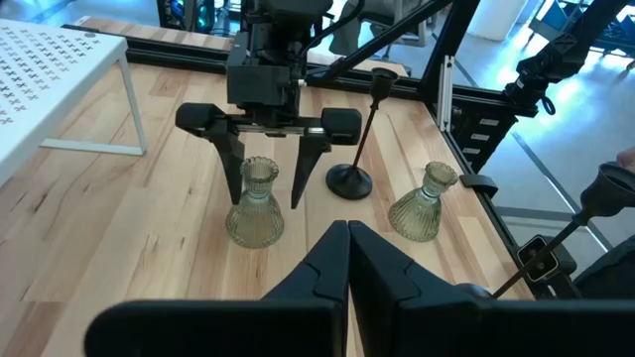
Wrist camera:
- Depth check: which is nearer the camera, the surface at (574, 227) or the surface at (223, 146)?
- The surface at (574, 227)
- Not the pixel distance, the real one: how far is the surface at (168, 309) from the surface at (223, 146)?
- 31.1 centimeters
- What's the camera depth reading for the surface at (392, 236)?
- 42.7 centimeters
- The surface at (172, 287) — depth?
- 32.5 centimeters
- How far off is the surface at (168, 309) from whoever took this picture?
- 3.5 centimeters
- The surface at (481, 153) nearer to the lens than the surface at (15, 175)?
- No
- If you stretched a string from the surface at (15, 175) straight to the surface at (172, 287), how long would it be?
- 25.9 centimeters
